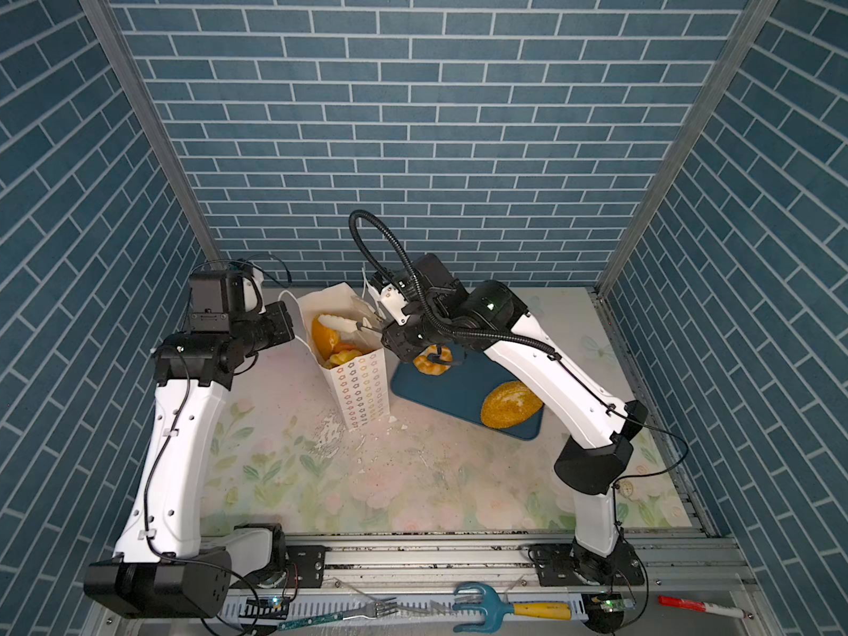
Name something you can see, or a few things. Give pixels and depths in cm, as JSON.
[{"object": "long croissant bread", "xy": [344, 356], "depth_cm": 81.3}]
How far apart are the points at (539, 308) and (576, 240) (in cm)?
22.4
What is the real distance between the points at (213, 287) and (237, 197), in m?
0.646
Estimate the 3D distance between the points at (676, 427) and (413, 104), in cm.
98.4
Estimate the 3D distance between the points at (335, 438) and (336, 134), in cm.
71.4
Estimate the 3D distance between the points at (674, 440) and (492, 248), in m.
0.681
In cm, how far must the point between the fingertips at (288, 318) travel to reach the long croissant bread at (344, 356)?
14.9
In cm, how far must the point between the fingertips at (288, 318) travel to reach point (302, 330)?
7.3
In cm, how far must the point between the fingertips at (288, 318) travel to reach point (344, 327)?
10.6
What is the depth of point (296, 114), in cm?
87.9
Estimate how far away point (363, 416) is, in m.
0.893
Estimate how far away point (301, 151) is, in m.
0.946
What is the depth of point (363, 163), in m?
0.963
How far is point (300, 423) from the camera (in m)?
0.956
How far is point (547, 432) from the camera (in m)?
0.938
